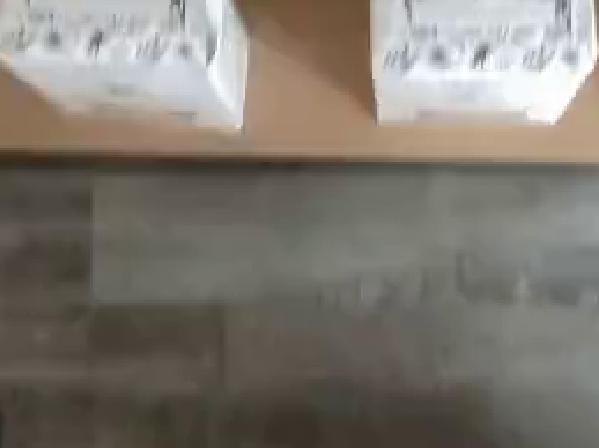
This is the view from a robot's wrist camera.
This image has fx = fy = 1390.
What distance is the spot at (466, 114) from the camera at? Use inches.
Close to 34.9 in.
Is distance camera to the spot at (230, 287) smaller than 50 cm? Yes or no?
no
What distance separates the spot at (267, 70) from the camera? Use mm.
I'd say 949 mm.
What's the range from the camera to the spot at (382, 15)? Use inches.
Its depth is about 30.2 in.
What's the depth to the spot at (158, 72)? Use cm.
I'd say 78.4 cm.
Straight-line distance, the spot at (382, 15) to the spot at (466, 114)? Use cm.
14.2 cm
